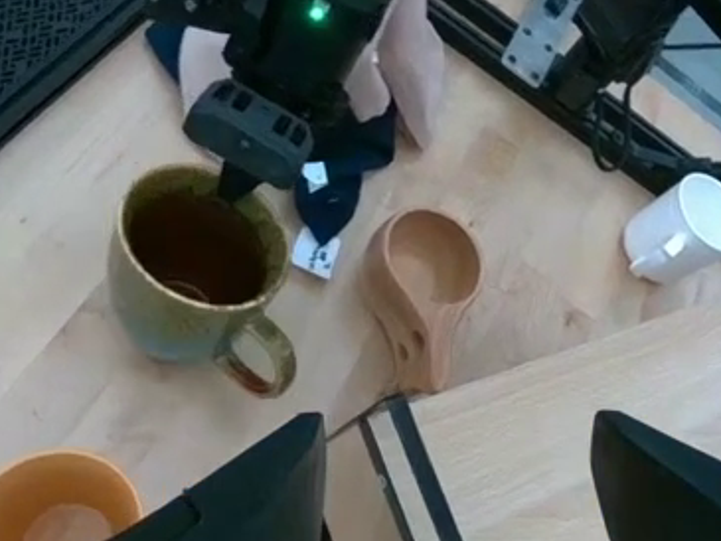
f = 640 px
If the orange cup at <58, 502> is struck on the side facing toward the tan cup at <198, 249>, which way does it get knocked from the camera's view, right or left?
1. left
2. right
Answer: 1.
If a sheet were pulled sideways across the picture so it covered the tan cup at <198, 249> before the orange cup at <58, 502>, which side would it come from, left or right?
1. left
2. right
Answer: 2.
